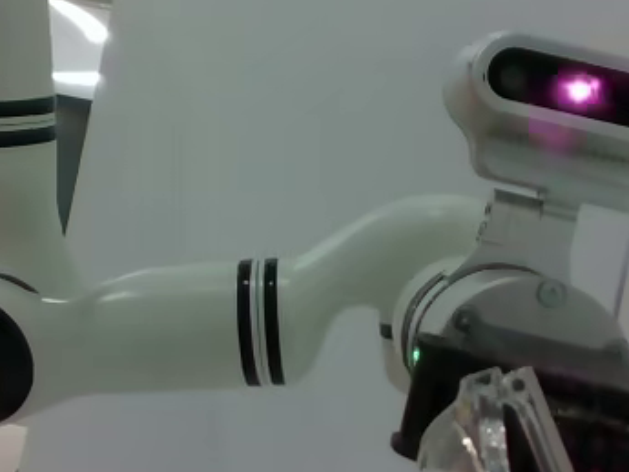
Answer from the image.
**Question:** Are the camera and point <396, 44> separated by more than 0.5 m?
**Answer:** Yes.

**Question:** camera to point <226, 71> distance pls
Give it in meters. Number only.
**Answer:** 0.826

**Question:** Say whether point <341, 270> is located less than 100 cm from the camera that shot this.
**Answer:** Yes.

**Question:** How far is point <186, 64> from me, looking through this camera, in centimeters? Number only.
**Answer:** 83.0

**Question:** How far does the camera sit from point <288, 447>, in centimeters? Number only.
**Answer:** 80.3

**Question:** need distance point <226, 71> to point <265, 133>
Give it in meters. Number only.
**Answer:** 0.056

